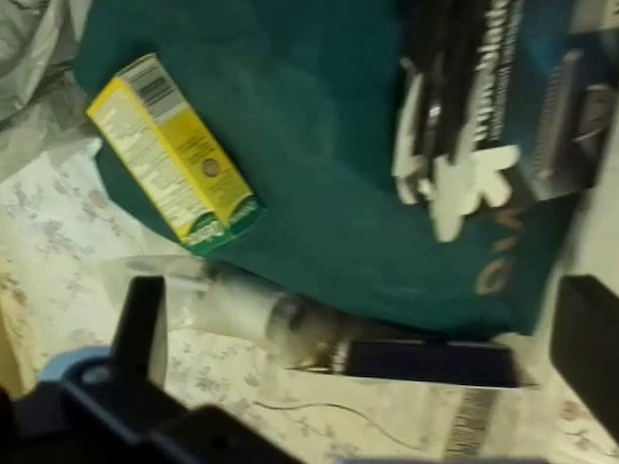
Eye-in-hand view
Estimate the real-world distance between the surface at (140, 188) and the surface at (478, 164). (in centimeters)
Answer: Approximately 19.0 cm
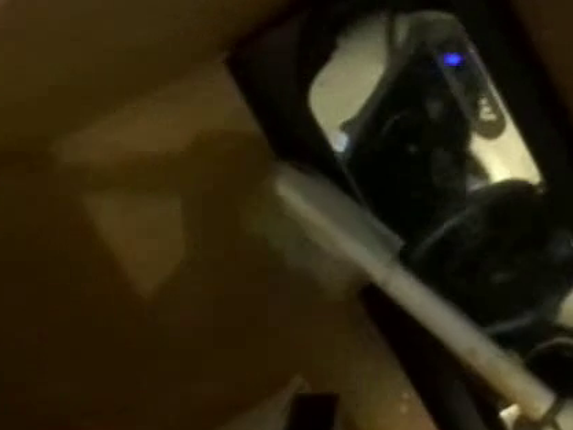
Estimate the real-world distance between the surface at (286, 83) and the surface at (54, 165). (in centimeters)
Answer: Approximately 6.2 cm
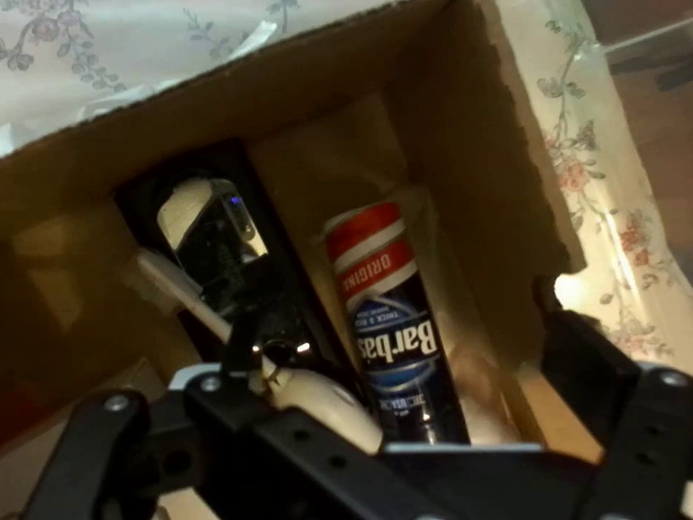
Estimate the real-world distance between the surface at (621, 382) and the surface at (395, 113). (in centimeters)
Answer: Approximately 15.9 cm
